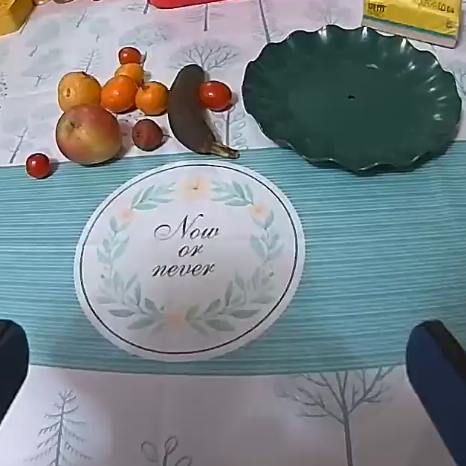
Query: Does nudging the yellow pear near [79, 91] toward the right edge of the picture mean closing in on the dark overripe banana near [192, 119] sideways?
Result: yes
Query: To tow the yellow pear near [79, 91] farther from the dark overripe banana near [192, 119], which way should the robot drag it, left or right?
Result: left
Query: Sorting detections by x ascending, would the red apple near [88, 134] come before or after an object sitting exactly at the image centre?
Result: before
